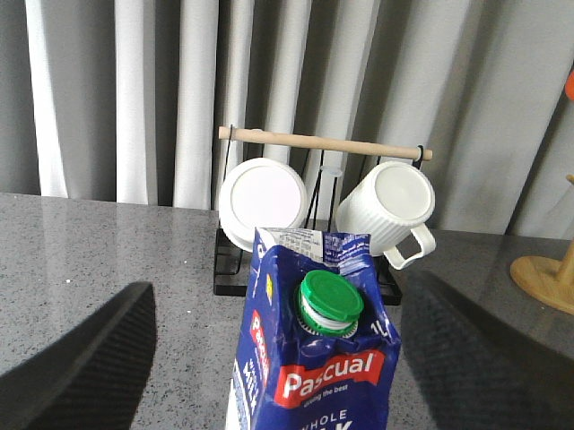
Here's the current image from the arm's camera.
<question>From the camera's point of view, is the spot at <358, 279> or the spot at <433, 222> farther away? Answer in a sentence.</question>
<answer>Between the spot at <433, 222> and the spot at <358, 279>, the one lying at greater depth is the spot at <433, 222>.</answer>
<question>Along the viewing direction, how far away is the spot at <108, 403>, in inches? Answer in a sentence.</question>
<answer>From the lens, the spot at <108, 403> is about 3.4 inches away.</answer>
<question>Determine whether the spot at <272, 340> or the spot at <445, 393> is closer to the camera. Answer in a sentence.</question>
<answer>The spot at <272, 340> and the spot at <445, 393> differ in depth, and the closer of them is the spot at <445, 393>.</answer>
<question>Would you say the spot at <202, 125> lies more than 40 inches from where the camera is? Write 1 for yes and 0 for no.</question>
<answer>0</answer>
